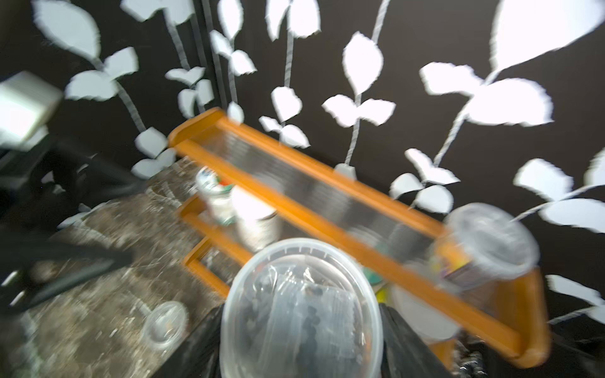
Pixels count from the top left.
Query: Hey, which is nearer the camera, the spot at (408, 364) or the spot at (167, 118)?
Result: the spot at (408, 364)
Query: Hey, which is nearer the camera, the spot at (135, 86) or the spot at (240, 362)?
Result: the spot at (240, 362)
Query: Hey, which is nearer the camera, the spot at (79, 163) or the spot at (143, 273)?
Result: the spot at (79, 163)
